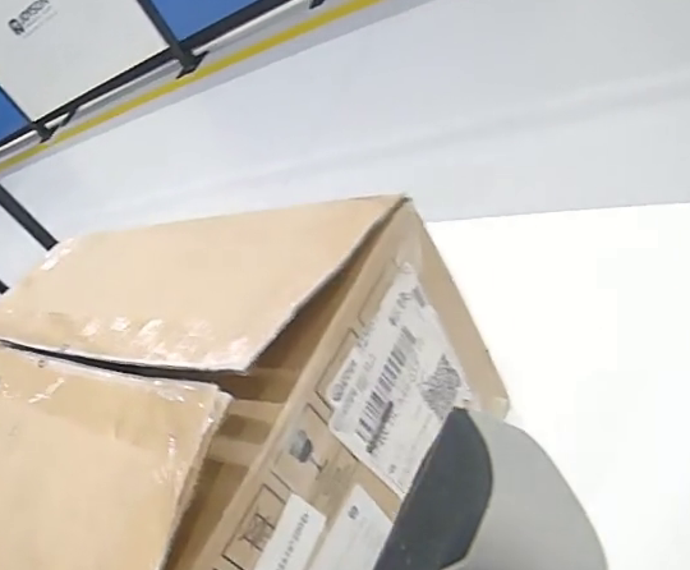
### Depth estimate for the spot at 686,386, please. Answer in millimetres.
346 mm

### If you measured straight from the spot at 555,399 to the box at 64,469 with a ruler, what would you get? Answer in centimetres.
26.5 cm

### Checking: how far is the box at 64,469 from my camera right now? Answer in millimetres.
254 mm

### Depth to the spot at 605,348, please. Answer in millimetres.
378 mm

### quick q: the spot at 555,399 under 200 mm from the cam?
no

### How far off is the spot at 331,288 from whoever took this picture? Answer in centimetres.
27.5 cm

